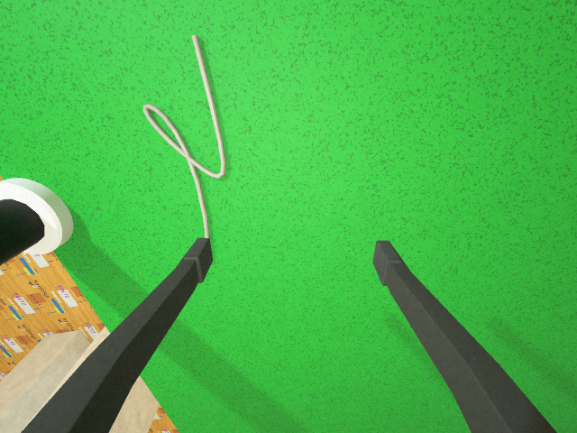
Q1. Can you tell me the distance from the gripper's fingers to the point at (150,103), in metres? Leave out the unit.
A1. 0.211

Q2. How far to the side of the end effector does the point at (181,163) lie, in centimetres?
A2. left 11.9

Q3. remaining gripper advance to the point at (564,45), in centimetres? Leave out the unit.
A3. 13.6

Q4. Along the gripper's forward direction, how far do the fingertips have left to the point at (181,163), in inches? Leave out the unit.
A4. 5.4

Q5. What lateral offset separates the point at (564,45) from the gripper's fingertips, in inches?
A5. right 9.2

